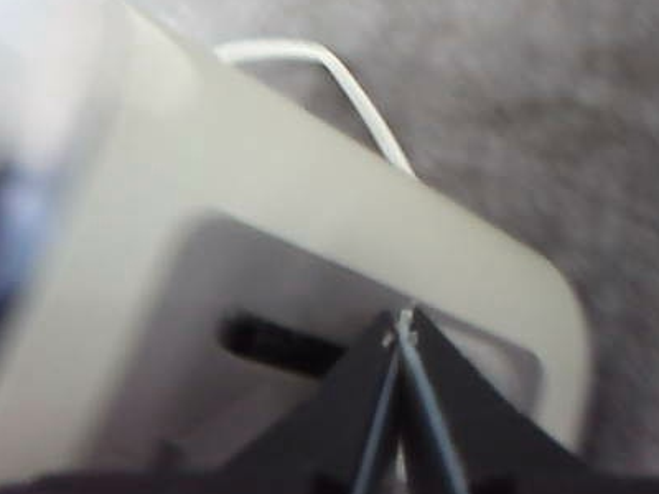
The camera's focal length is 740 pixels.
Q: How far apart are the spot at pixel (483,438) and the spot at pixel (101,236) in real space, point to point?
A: Roughly 6.5 centimetres
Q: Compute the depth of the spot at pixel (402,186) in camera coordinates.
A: Roughly 16.8 centimetres
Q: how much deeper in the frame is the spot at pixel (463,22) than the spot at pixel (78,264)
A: Roughly 21.4 centimetres
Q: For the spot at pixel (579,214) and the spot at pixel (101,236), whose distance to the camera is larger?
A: The spot at pixel (579,214)
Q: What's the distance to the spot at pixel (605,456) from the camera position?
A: Roughly 21.5 centimetres
